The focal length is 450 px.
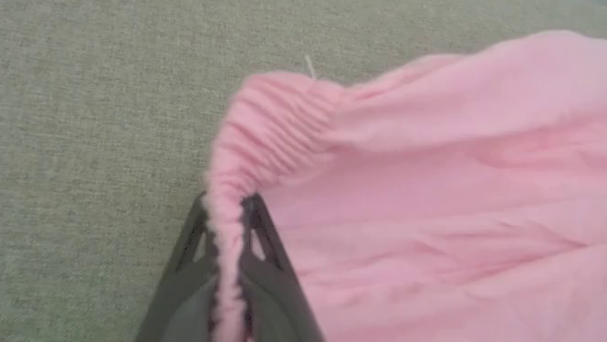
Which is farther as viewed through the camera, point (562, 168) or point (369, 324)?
point (562, 168)

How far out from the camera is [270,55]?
0.667ft

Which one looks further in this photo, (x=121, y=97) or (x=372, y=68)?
(x=372, y=68)

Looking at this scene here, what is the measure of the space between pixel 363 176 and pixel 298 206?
27 millimetres

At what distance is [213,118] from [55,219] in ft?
0.233

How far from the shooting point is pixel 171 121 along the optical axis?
0.541 feet

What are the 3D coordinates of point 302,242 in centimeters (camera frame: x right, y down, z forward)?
(-0.1, 2.3, 15.0)

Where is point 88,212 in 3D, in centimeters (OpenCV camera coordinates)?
(-7.0, 1.3, 13.5)

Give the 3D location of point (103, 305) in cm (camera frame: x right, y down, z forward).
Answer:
(-5.9, 4.0, 12.3)

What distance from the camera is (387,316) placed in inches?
5.80

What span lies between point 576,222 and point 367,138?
9.2cm

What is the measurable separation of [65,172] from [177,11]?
0.099 m

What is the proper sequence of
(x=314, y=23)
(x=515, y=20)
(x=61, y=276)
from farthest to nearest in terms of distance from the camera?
(x=515, y=20) → (x=314, y=23) → (x=61, y=276)

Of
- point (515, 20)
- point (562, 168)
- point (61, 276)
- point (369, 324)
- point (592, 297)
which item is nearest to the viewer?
point (61, 276)

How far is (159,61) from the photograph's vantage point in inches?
7.05

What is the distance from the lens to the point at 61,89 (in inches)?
6.08

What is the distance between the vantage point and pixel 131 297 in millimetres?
127

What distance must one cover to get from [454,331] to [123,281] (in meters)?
0.105

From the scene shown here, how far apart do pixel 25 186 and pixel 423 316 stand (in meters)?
0.135

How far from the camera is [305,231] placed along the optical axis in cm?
15.3

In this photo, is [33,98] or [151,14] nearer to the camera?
[33,98]

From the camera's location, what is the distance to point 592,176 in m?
0.210

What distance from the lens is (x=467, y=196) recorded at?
0.182 metres
